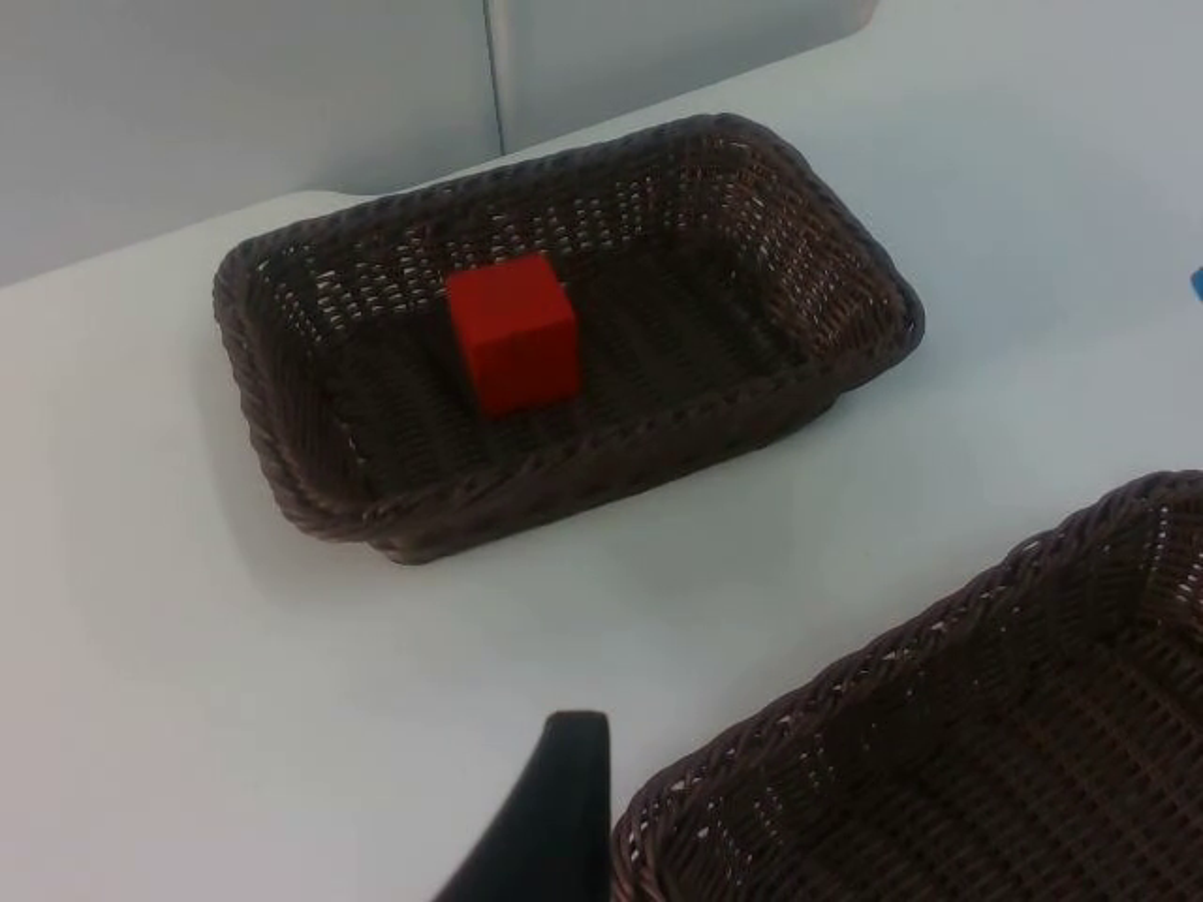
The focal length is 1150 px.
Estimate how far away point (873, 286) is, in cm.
52.7
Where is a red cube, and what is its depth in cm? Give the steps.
Location: (512, 335)
Opposite edges: (499, 264), (536, 404)
Apparent size = √((536 − 499)² + (404 − 264)²) = 145 px
True size ≈ 6.7 cm
Depth = focal length × true size ÷ apparent size = 1150 × 6.7 ÷ 145 = 53.1 cm
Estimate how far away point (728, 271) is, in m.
0.606
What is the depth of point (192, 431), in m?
0.567
